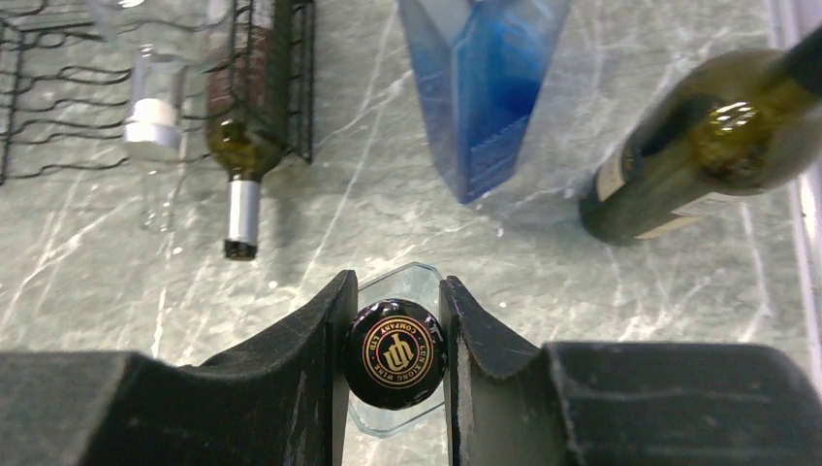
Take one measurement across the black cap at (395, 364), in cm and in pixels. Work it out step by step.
Real size ≈ 3.0 cm
Edges: (395, 299), (395, 410)
Size in the image = 410 − 299 = 111 px
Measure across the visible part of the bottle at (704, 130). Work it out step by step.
Real size ≈ 7.0 cm
Edges: (682, 80), (735, 202)
Size in the image = √((735 − 682)² + (202 − 80)²) = 133 px
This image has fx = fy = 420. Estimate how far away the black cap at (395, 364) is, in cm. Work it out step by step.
Distance = focal length × real size / size in the image = 420 × 3.0 / 111 = 11.4 cm
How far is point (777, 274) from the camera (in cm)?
36.9
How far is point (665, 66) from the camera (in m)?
0.414
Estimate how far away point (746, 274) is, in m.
0.371
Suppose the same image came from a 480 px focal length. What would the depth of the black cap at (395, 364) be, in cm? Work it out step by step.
Distance = focal length × real size / size in the image = 480 × 3.0 / 111 = 13.0 cm
